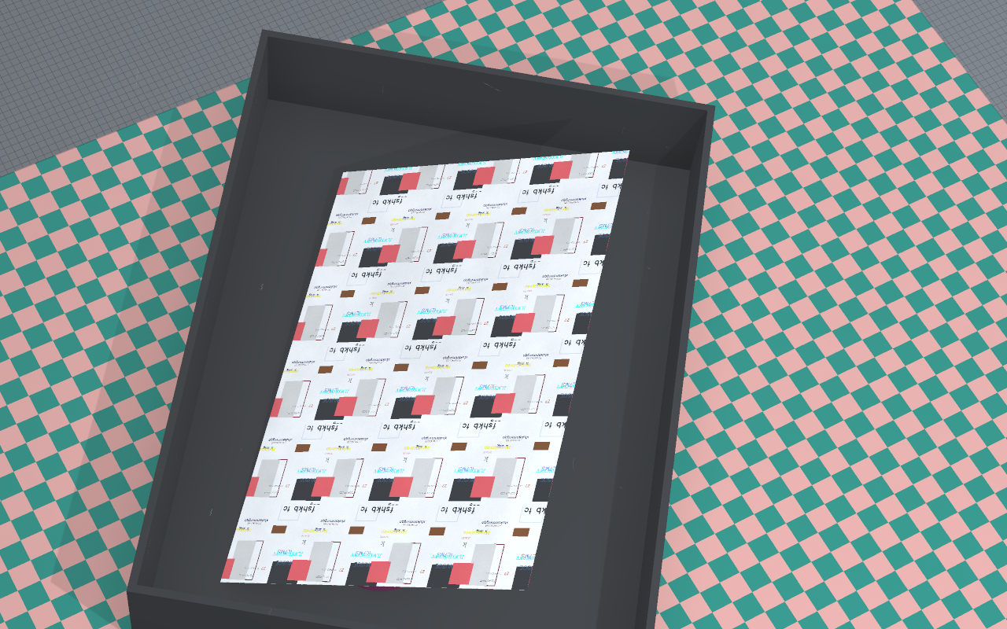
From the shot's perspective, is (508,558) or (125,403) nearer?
(508,558)

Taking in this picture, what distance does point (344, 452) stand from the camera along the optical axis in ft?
4.60

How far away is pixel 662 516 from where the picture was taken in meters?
1.36

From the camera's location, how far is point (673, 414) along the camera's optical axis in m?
1.39

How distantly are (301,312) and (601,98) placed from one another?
0.24m

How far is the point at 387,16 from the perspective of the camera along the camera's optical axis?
247.6cm

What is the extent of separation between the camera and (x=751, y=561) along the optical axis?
143.3 centimetres

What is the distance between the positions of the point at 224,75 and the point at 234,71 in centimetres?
1.1

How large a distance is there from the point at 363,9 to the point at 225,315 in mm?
1050

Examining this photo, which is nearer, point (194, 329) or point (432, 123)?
point (194, 329)

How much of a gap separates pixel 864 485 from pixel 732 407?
3.83 inches

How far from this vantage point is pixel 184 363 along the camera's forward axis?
1.38 meters

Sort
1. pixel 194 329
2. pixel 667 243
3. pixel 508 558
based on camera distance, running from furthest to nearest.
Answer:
pixel 667 243, pixel 194 329, pixel 508 558

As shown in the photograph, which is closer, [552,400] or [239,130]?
[552,400]

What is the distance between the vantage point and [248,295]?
4.889ft

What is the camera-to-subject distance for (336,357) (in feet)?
4.74

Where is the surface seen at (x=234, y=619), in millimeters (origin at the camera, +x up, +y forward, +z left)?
(-174, 1321, 154)

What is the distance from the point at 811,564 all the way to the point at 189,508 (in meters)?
0.39

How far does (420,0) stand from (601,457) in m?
1.13

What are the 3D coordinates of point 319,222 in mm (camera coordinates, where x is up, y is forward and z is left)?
(61, 1522, 121)

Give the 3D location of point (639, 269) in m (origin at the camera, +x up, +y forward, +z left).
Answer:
(0.030, 1.526, -0.090)

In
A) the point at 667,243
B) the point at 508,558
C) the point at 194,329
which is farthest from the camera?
the point at 667,243

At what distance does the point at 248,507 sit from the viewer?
141.3cm
